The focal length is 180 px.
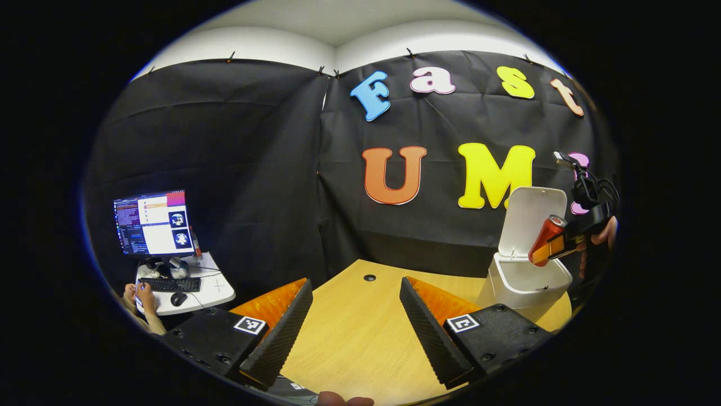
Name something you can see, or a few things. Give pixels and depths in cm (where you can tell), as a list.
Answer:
- small side table [211,290]
- monitor [153,222]
- red pop can [546,239]
- wooden table [360,333]: 41.0 cm
- white desktop bin [521,282]

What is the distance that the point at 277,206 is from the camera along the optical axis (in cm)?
80.1

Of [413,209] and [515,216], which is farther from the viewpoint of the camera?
[413,209]

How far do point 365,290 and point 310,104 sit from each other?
1.074 m

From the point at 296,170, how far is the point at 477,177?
834 mm

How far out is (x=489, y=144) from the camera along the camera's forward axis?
0.566 metres

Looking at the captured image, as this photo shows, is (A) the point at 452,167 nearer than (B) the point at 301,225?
Yes

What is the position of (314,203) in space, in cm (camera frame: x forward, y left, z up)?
(95.4, 25.4, 1.8)

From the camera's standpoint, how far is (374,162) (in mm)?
820

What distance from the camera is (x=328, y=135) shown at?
0.904 metres

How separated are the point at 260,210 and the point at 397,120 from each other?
0.787 meters

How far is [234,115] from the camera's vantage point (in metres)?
0.550

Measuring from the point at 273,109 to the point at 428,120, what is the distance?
0.726 meters

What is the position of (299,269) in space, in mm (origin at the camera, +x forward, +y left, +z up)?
(920, 349, -402)

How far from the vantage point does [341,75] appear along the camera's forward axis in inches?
31.74

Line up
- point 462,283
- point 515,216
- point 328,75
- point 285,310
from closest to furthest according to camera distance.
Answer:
point 285,310, point 515,216, point 462,283, point 328,75

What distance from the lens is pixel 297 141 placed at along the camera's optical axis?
2.684 feet

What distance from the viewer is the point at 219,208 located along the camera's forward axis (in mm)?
597
